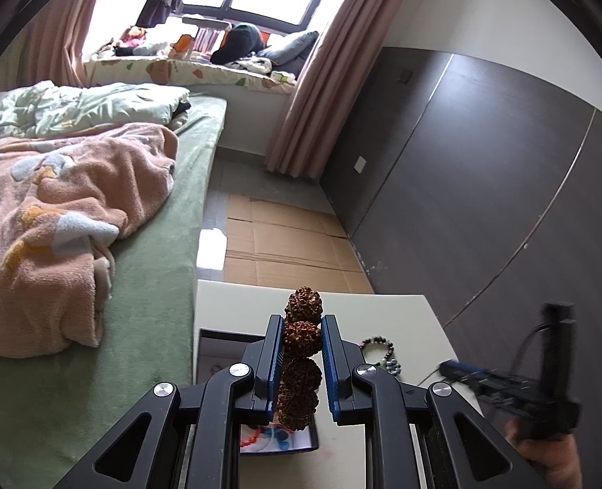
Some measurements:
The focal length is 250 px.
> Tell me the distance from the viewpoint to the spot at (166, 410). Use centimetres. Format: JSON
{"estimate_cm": 5.1}
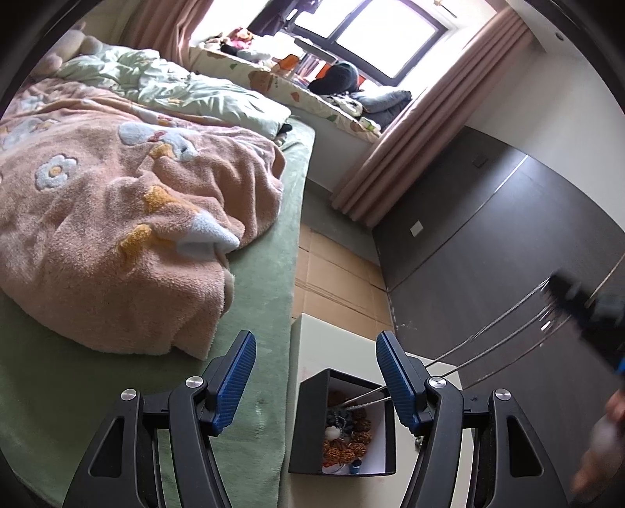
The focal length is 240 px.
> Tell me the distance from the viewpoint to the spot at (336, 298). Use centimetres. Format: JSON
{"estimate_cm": 115.1}
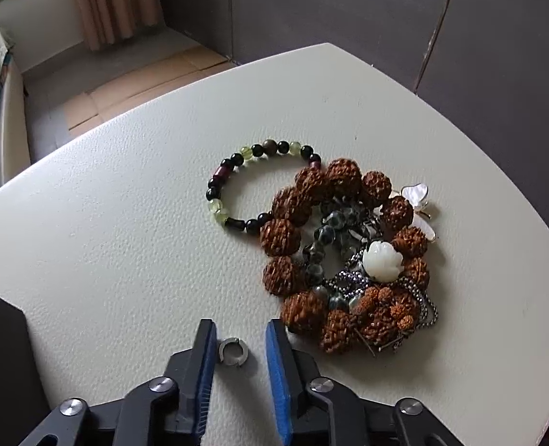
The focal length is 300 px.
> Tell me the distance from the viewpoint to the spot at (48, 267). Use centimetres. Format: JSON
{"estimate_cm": 12.8}
